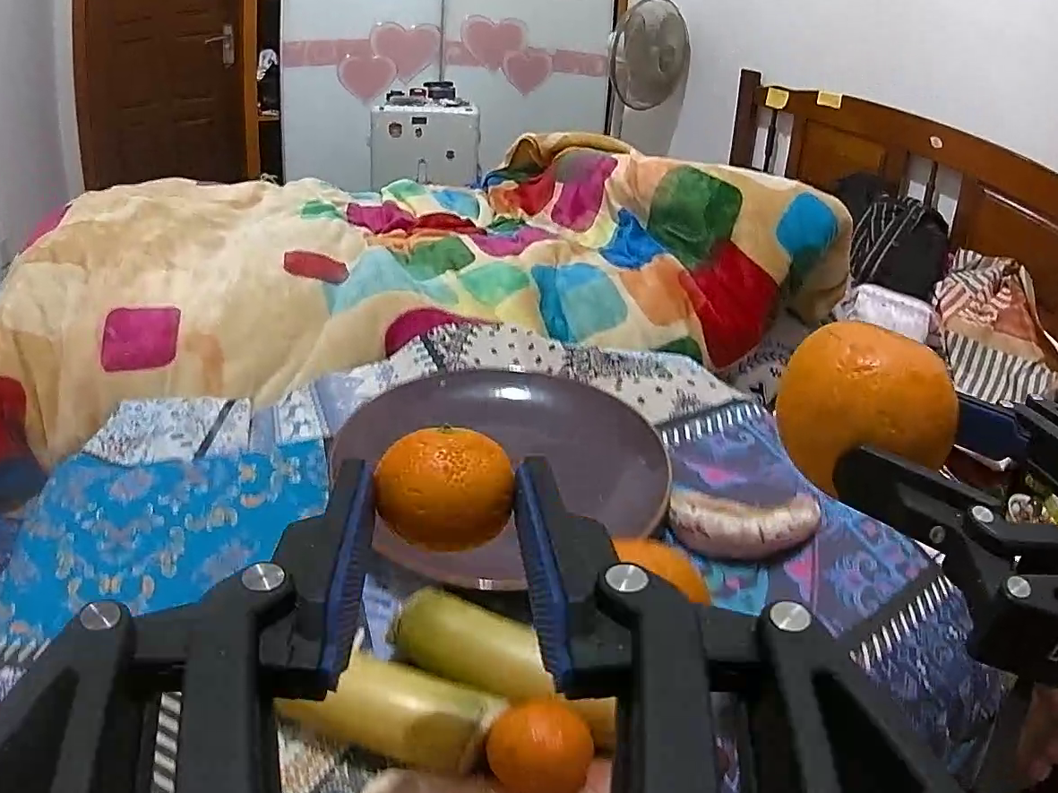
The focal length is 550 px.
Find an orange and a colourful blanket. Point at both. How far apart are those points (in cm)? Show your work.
Orange: pixel (442, 482), depth ≈ 11.2 cm
Colourful blanket: pixel (164, 288), depth ≈ 56.9 cm
Difference in the image plane ≈ 33.2 cm
Depth difference = 56.9 − 11.2 = 45.7 cm
Total distance = √(difference in the image plane² + depth difference²) = √(33.2² + 45.7²) = 56.5 cm
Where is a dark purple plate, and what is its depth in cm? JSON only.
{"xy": [606, 458], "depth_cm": 31.6}
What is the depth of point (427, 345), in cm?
49.2
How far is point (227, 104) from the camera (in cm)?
223.7
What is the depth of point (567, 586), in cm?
7.4
